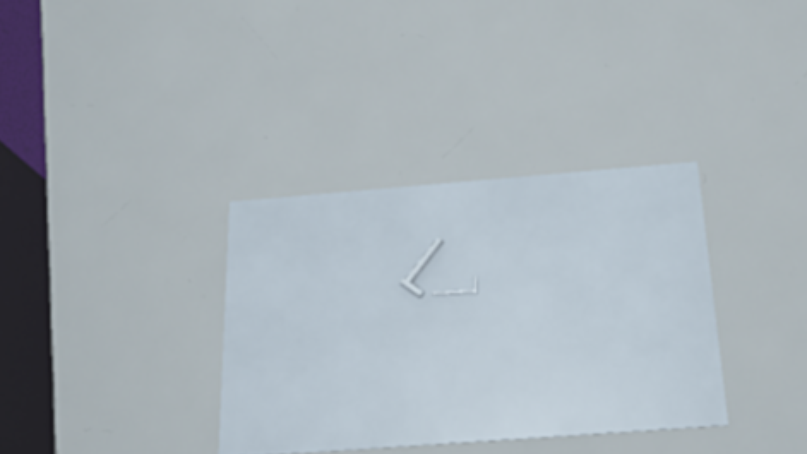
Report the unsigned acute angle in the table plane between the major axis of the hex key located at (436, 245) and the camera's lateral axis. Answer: 52 degrees.
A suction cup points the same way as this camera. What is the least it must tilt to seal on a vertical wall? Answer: 65 degrees.
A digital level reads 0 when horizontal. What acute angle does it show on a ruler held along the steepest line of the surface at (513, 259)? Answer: 0 degrees.
